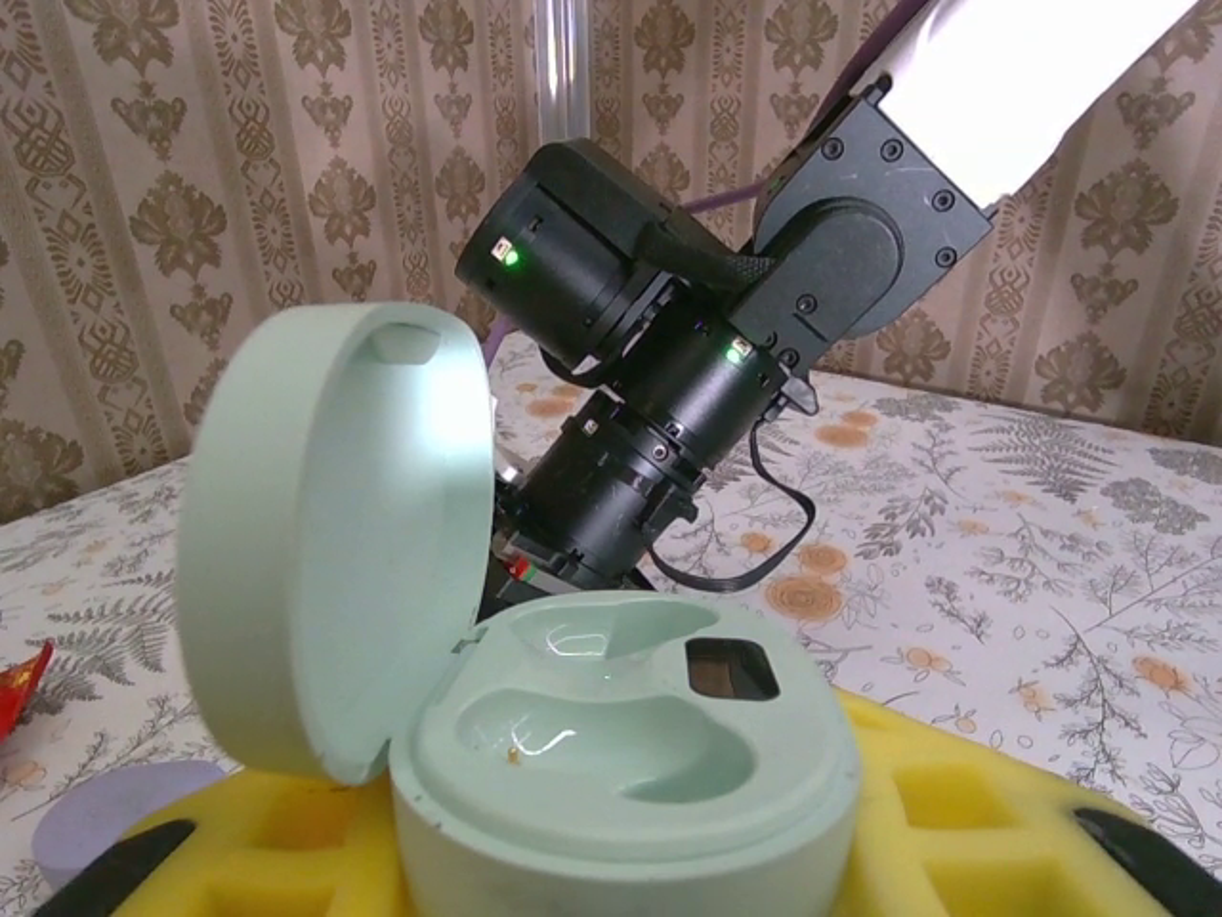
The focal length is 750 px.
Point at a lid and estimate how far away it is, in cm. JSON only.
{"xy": [337, 520], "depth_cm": 6.7}
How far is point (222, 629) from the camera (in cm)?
4.7
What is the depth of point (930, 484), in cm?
50.5
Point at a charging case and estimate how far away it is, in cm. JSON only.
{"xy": [596, 753], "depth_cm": 5.9}
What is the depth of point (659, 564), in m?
0.373
